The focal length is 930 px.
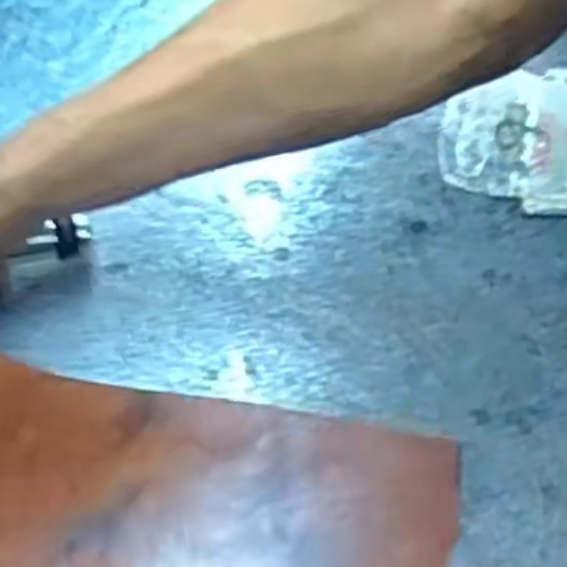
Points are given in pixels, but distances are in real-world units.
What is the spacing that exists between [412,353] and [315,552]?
11.7cm

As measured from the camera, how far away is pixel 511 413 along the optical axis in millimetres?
484

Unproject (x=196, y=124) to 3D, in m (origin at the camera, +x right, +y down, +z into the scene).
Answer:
(-0.036, -0.066, 0.393)

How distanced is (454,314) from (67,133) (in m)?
0.230

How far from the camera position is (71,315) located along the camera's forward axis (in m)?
0.520

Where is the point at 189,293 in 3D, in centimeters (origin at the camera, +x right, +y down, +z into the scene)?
(-5.3, 0.6, 52.5)

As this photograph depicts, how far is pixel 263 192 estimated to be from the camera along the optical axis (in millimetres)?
546

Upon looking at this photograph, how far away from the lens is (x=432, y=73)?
1.203ft

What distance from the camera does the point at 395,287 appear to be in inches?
20.40

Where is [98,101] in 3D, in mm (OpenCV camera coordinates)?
(-79, -77, 402)

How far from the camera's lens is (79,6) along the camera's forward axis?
61.1cm

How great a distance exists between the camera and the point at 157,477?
473 mm

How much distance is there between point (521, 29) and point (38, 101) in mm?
336

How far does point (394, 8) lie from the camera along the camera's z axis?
1.166 feet

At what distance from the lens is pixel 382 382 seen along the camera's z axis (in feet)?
1.627
